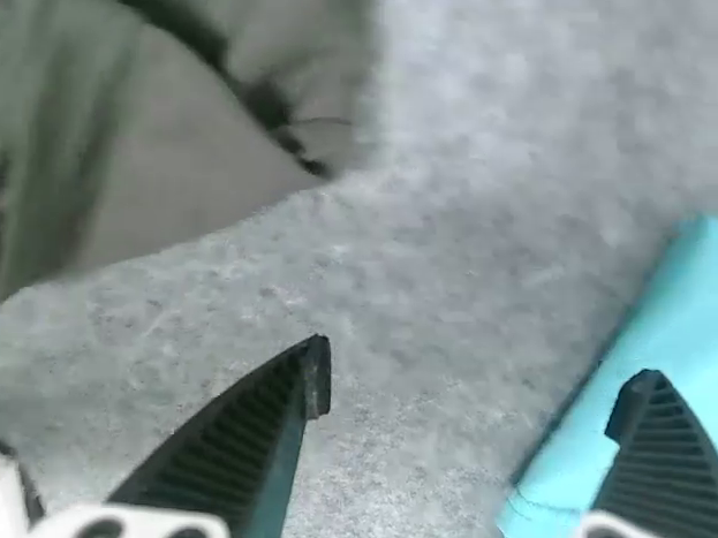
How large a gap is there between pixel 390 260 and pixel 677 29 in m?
0.126

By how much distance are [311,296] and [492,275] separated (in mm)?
70

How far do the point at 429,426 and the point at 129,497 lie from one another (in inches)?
6.40

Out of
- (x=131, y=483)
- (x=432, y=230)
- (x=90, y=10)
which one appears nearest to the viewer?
(x=131, y=483)

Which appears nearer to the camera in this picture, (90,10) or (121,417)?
(90,10)

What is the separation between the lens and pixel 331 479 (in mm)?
229

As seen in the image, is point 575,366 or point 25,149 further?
point 575,366

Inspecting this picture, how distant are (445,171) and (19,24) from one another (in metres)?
0.139

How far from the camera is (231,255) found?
0.610ft

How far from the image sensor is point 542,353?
215 mm

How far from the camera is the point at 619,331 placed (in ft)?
0.704

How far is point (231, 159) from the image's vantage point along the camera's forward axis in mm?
174

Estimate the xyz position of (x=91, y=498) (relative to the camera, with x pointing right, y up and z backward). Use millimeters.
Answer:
(-111, -95, -218)

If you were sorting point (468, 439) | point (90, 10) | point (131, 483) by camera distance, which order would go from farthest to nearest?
1. point (468, 439)
2. point (90, 10)
3. point (131, 483)

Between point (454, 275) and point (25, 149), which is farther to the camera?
point (454, 275)

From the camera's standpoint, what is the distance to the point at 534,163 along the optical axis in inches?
7.31

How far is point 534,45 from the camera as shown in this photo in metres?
0.171

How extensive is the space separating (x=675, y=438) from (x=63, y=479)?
8.67 inches

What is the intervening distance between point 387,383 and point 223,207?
0.096 meters

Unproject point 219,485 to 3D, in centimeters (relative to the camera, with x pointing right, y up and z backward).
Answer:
(-2.3, -3.5, -8.5)

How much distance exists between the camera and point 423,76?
17.1 centimetres

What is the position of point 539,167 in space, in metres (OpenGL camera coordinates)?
(0.065, 0.037, -0.186)

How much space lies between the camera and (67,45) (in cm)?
15.8
